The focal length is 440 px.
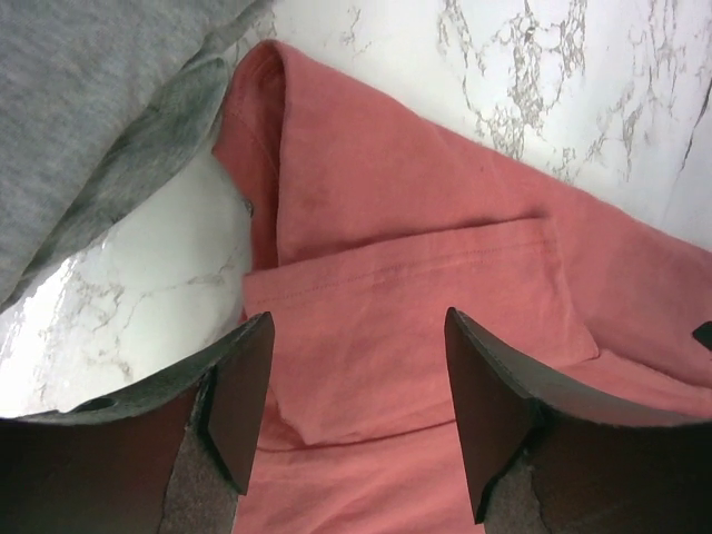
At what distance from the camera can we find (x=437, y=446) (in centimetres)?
26.5

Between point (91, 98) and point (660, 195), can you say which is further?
point (660, 195)

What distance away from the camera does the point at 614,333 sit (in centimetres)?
32.4

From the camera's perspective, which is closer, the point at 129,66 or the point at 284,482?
the point at 129,66

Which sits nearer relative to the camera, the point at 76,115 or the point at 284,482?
the point at 76,115

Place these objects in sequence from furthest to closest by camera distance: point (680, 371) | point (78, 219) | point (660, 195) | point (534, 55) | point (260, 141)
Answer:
point (680, 371), point (660, 195), point (534, 55), point (260, 141), point (78, 219)

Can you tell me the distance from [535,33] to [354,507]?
0.295 m

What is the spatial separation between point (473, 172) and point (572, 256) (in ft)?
0.343

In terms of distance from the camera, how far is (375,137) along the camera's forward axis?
200 millimetres

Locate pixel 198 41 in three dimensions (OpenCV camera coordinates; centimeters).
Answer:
(-5.9, -8.2, 15.7)

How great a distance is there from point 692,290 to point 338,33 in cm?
35.3

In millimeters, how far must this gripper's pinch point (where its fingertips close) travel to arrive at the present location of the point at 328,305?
54

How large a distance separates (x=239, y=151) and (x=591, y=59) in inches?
9.41

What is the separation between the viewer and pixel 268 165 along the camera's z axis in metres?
0.187

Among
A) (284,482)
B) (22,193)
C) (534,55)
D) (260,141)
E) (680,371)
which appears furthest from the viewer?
(680,371)

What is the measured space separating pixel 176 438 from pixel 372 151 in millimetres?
157

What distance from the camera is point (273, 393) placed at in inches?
7.77

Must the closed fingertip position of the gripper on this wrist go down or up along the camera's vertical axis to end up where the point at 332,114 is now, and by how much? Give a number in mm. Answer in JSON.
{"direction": "up", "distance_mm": 84}

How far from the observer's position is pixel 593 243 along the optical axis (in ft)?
0.978

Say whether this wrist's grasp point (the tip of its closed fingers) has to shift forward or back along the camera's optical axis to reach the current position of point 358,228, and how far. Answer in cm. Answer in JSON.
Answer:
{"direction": "forward", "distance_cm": 6.0}

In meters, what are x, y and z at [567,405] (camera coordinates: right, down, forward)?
(0.035, 0.023, 0.074)

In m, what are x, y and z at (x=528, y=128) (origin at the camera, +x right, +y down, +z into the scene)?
(0.102, -0.086, 0.266)

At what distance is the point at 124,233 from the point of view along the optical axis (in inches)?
7.09

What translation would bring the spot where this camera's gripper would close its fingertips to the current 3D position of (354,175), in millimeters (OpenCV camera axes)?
(-2, -61, 51)

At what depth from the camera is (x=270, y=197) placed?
0.193 m

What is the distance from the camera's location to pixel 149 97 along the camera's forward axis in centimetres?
14.7

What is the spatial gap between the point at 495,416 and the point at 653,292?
0.318m
